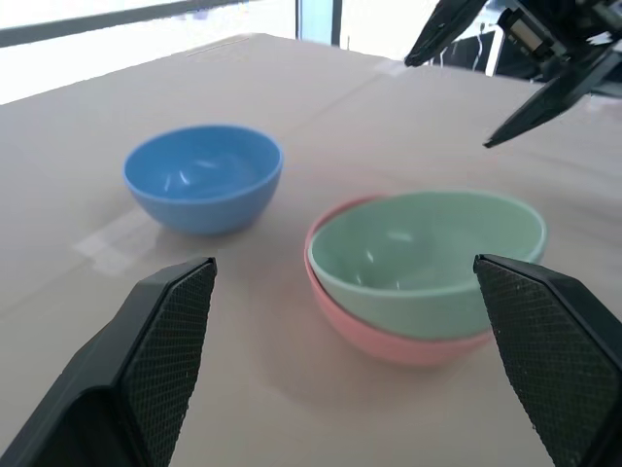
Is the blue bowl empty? Yes, it's empty.
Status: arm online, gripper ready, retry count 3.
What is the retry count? The retry count is 3.
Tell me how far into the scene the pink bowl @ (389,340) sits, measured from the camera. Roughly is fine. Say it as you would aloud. twenty centimetres
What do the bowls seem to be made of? The bowls seem to be made of plastic.
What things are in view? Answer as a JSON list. ["blue bowl", "green bowl", "pink bowl", "table", "gripper fingers", "black robot gripper in the background"]
